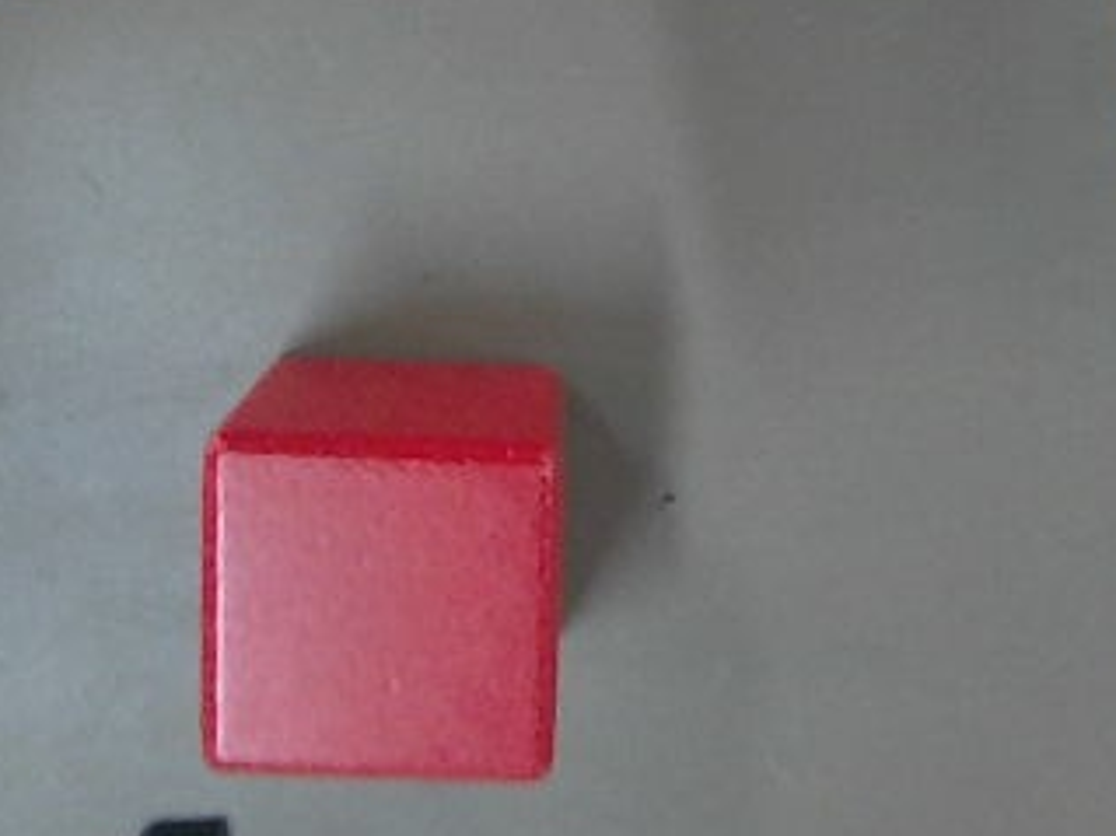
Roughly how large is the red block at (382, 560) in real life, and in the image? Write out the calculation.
Real size ≈ 6.4 cm
Edges: (376, 778), (389, 362)
Size in pixels = √((389 - 376)² + (778 - 362)²) = 416 px
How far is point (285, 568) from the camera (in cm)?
22.6
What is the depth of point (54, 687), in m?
0.278
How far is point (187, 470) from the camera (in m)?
0.272
